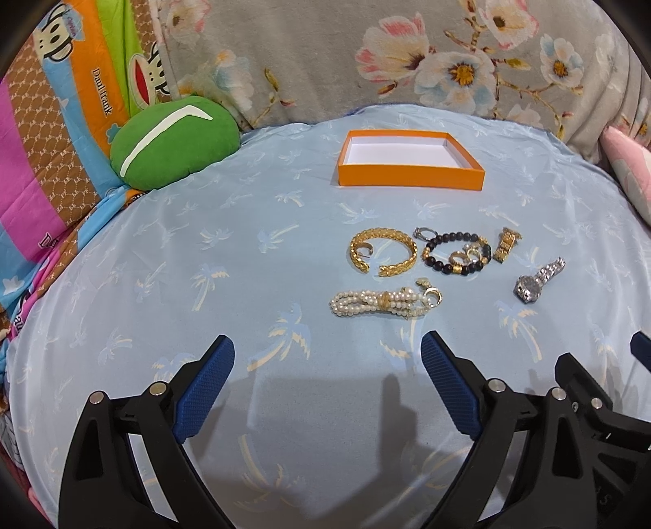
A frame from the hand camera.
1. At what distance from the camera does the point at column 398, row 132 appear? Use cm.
Roughly 43.5 centimeters.
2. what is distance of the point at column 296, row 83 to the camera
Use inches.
I'd say 19.8 inches.
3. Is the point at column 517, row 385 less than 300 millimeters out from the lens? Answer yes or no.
Yes.
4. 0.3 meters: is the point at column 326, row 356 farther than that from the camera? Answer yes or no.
No.
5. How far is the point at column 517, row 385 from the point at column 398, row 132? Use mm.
Roughly 471 millimeters.
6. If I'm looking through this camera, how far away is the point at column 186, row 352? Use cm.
It's roughly 15.9 centimeters from the lens.
